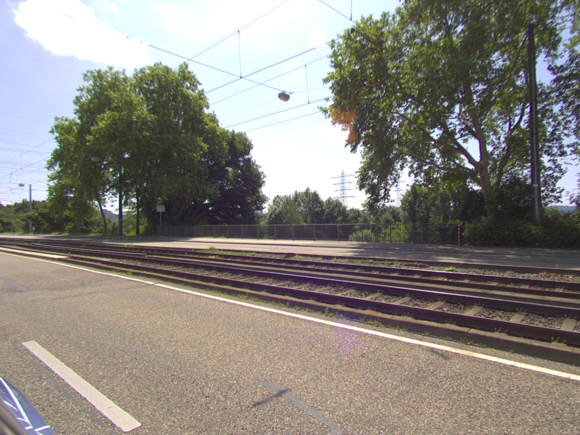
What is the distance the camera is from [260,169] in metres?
55.1

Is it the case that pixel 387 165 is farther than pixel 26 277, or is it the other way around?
pixel 387 165

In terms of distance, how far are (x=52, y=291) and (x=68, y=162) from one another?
165 ft

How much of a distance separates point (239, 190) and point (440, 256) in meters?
37.9

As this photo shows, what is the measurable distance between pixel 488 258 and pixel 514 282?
6.63 meters

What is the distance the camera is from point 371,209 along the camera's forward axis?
27272 mm

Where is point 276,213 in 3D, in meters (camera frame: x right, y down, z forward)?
(-2.80, -0.90, 76.86)

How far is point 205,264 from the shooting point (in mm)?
15040

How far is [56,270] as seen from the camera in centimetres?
1259

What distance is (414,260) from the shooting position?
14.0 meters

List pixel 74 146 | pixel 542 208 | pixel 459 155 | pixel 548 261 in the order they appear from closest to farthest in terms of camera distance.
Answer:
pixel 548 261, pixel 542 208, pixel 459 155, pixel 74 146

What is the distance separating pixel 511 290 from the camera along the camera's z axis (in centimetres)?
844

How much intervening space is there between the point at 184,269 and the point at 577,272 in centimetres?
1217

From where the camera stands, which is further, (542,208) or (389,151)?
(389,151)

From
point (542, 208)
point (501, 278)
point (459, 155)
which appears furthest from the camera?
point (459, 155)

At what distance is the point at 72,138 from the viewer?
43251mm

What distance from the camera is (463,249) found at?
18781 mm

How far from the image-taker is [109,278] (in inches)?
405

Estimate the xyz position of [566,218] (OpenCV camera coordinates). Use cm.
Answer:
(1398, 8, 1790)

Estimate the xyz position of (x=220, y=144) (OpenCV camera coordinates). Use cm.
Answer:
(-859, -878, 4531)

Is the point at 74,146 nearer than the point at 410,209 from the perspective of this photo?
Yes

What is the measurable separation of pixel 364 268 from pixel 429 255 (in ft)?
19.4

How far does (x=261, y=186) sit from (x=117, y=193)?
20425 mm
